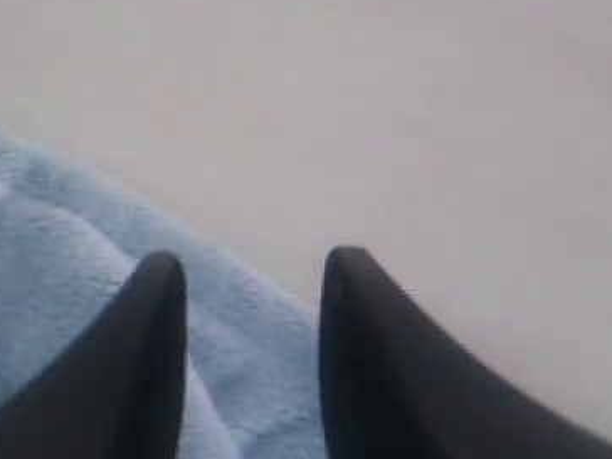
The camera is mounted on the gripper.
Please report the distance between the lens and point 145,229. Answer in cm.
28.7 cm.
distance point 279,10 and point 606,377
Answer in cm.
20.3 cm.
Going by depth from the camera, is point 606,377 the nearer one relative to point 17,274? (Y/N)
N.
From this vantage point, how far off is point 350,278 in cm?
10.7 cm.
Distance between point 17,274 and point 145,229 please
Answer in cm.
4.5 cm.
